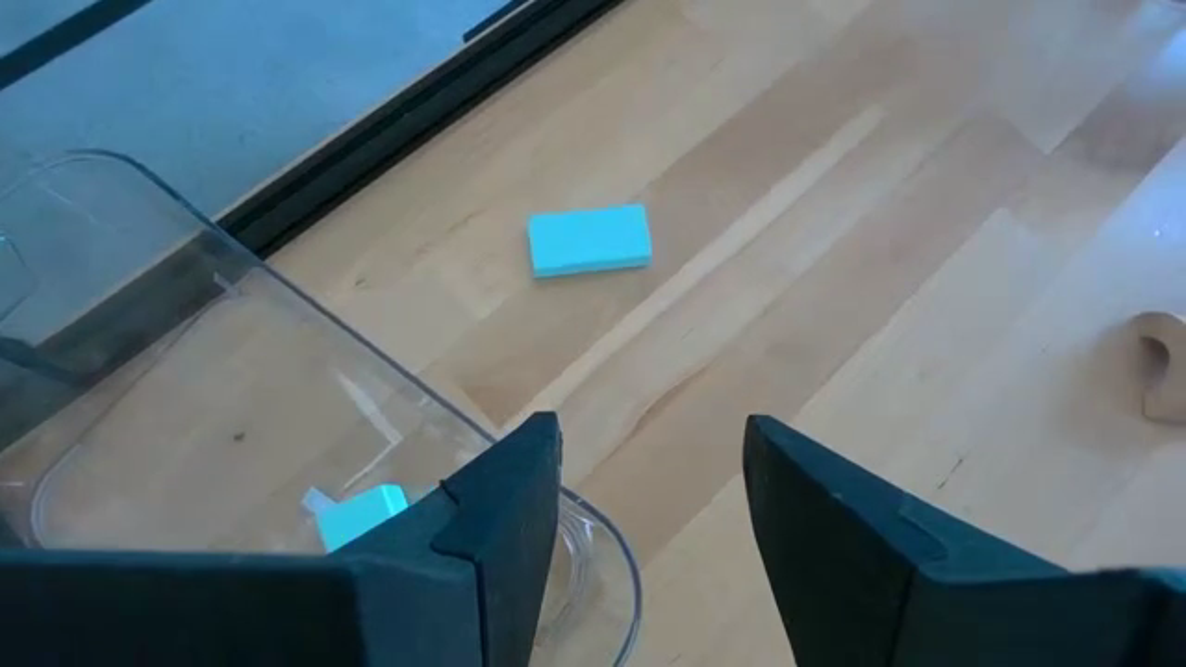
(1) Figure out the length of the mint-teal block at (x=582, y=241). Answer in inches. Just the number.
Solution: 2.4
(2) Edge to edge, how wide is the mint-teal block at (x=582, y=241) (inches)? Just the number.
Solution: 1.3
